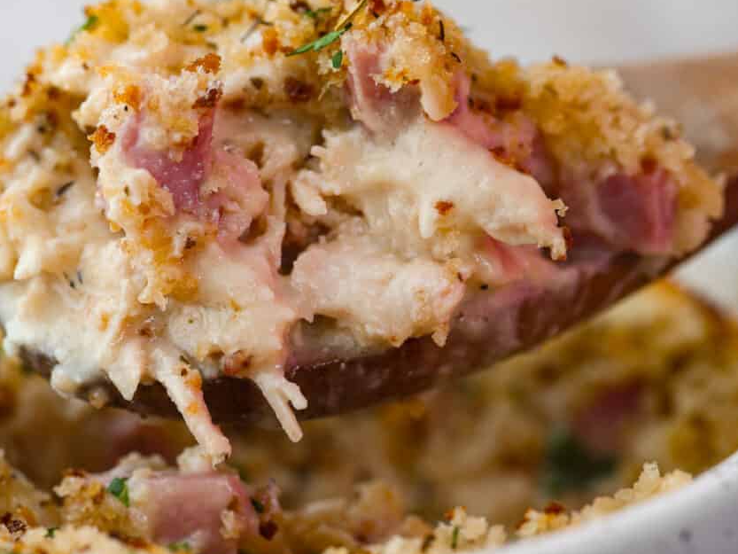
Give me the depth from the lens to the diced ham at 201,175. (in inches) 11.9 inches
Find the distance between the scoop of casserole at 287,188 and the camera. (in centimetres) 31.2 centimetres
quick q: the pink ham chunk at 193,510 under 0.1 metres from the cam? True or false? False
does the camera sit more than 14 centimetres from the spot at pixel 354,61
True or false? True
